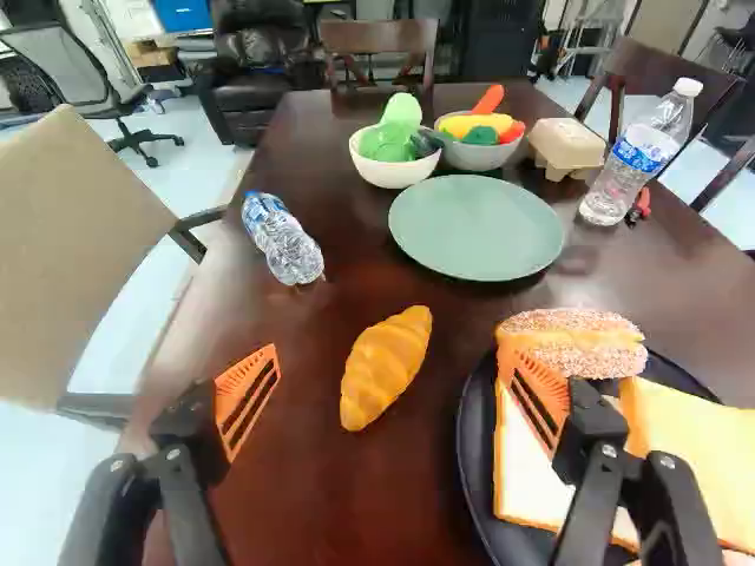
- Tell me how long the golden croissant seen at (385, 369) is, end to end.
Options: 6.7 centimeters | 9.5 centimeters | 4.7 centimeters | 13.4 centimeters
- 13.4 centimeters
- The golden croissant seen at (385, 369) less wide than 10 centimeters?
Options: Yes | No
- Yes
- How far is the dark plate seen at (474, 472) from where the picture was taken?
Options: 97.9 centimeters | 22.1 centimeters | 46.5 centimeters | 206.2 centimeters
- 22.1 centimeters
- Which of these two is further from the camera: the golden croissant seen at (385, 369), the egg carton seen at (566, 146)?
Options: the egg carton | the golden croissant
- the egg carton
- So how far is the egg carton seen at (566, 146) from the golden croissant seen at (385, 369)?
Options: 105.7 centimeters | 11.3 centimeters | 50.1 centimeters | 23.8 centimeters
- 50.1 centimeters
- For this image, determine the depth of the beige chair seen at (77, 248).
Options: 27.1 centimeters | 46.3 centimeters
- 46.3 centimeters
